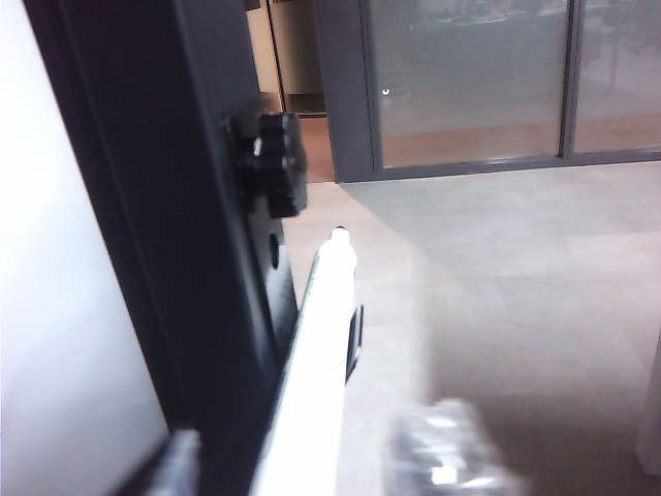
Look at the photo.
Input: In terms of depth, which comes first from the camera: the spot at pixel (394, 83) or the spot at pixel (563, 359)?
Output: spot at pixel (563, 359)
Input: Along the viewing direction, how far away is the spot at pixel (400, 52) (m)? Just the number.
Output: 2.73
Input: How far back from the lens is the spot at pixel (472, 259) (m)? Just the number.
Output: 1.98
Input: Please tell me the depth of the spot at pixel (347, 142) as seen from the camera. In m, please. Just the number.
Output: 2.99
